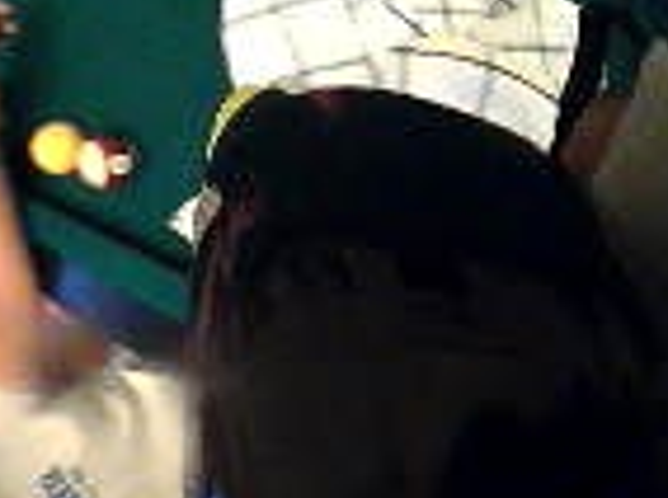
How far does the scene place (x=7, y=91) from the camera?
0.967 feet

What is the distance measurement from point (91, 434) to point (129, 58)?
50.7cm

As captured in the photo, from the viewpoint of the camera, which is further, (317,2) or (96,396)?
(96,396)

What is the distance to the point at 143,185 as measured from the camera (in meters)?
0.340

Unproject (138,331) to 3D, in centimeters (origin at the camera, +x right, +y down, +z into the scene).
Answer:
(-22.2, 10.6, 39.8)

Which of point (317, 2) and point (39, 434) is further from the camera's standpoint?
point (39, 434)

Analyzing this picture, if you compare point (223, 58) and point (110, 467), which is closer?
point (223, 58)

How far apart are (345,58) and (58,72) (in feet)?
0.974

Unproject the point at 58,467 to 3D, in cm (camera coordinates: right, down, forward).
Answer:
(-31.9, 32.0, 35.7)

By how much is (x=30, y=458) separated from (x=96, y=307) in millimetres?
248

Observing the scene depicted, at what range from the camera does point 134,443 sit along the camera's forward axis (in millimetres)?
466

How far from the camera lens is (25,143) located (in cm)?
32.2

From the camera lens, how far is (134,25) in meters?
0.273

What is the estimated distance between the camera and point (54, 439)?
0.372 meters

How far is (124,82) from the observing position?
0.972 ft

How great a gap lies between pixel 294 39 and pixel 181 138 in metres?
0.137

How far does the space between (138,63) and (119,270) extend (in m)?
0.220

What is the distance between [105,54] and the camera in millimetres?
283

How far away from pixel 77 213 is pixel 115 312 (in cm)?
13.5

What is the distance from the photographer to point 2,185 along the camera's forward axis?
0.276 meters

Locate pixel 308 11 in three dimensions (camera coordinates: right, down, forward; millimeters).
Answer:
(-1, -177, 265)
